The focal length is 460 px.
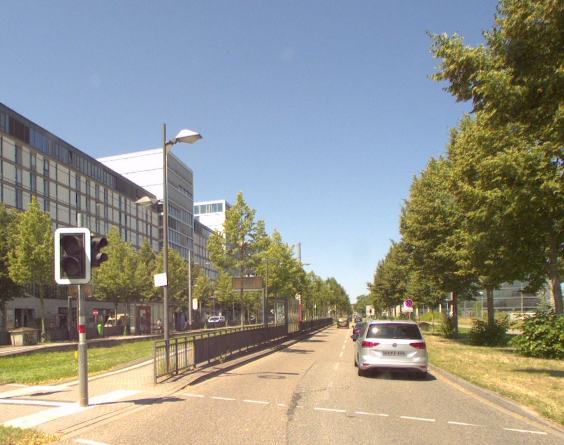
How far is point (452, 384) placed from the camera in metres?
12.5

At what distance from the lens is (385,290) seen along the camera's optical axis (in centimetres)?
8001

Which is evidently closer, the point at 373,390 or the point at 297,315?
the point at 373,390

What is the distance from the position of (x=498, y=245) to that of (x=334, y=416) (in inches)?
738

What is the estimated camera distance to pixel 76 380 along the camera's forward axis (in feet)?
37.1

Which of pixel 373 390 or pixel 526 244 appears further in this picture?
pixel 526 244

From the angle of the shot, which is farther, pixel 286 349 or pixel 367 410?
pixel 286 349

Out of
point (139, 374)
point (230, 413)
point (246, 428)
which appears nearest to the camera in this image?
point (246, 428)

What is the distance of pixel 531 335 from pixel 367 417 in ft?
51.1

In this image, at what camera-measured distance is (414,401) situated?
945 cm

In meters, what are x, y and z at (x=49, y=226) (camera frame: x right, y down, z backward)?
(-13.12, -0.01, -24.42)

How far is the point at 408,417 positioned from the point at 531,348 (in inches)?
590

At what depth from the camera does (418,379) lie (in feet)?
43.5

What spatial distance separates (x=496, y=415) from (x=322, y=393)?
125 inches

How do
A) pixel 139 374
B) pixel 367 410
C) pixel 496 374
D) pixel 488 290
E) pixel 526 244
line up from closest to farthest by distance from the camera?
pixel 367 410
pixel 139 374
pixel 496 374
pixel 526 244
pixel 488 290

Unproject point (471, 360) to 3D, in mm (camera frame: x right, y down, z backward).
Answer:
(6457, 4911, -17629)

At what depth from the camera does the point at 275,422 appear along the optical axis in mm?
7021

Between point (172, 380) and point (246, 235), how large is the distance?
11.4 meters

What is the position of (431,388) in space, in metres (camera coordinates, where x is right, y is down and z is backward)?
(3.47, 3.94, -11.60)

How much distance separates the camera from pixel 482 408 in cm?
906

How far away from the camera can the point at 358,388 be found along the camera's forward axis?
1117cm

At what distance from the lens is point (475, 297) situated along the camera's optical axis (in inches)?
1296

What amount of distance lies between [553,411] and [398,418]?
251 centimetres
